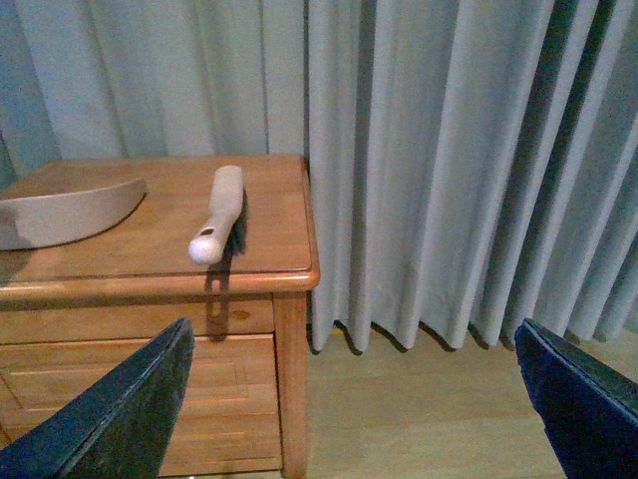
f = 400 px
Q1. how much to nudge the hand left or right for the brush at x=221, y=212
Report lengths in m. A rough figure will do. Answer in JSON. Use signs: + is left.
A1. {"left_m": 0.11}

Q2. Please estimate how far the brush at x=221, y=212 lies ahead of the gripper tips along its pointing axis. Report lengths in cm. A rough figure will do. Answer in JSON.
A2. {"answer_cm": 30}

